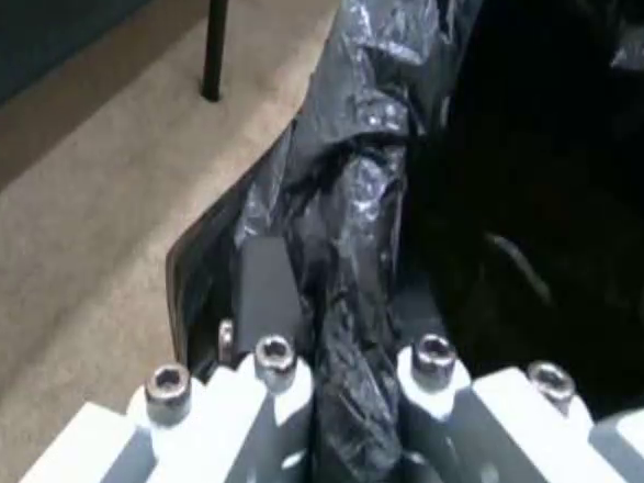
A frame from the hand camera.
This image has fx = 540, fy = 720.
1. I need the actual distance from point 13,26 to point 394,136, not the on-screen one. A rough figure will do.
roughly 328 millimeters
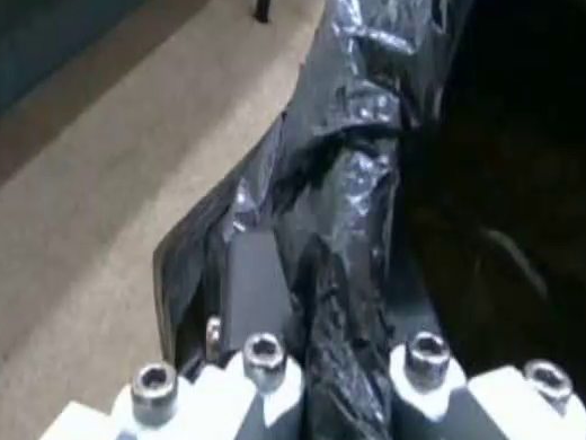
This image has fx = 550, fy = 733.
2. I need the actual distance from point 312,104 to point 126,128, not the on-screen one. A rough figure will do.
roughly 688 millimeters
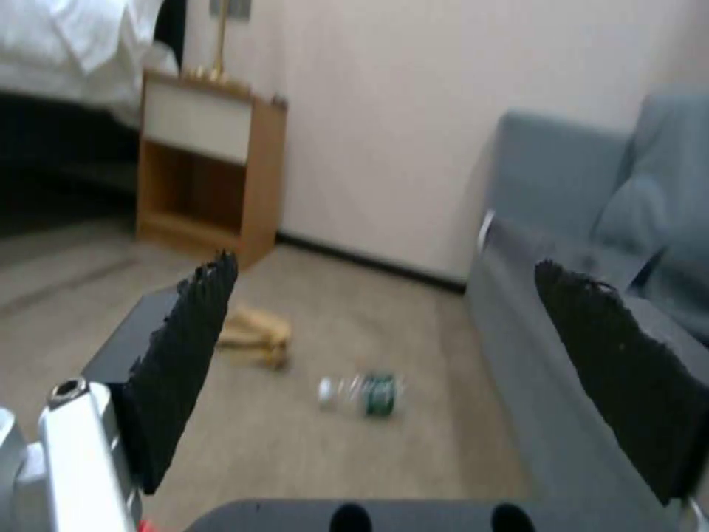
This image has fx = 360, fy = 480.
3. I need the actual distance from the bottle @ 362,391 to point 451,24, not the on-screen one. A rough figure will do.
roughly 1144 millimeters
